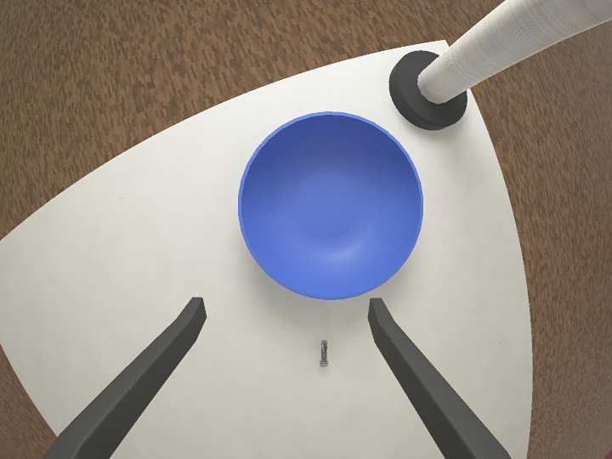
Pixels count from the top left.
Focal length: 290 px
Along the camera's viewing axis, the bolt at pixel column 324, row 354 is 286 mm out.
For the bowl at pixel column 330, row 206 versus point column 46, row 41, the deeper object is point column 46, row 41.
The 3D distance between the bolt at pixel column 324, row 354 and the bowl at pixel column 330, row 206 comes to 151 mm.
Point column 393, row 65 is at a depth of 276 mm.
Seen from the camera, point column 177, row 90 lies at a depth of 926 mm.
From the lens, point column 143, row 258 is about 270 mm away.
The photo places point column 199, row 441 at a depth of 290 mm.
